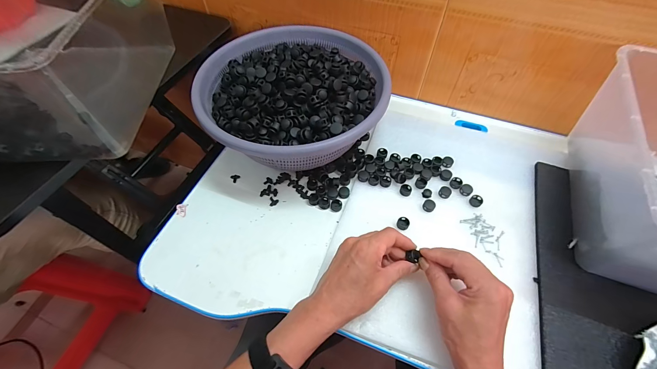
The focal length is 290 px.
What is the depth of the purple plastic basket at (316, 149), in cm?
48.0
